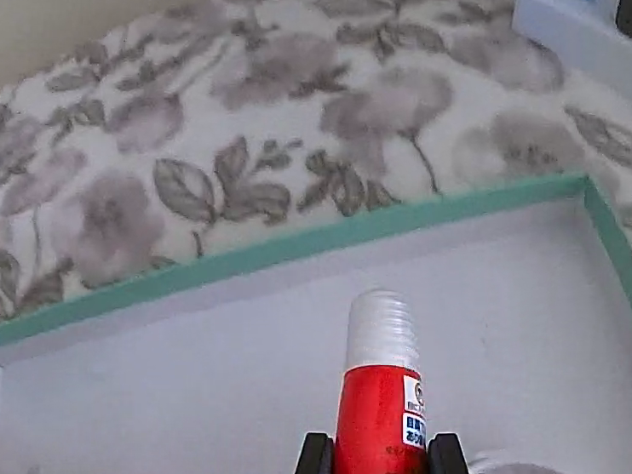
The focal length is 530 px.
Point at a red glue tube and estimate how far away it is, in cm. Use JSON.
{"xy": [379, 470], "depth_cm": 11.2}
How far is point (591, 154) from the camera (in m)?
0.22
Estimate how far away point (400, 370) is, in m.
0.13
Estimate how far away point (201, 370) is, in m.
0.20
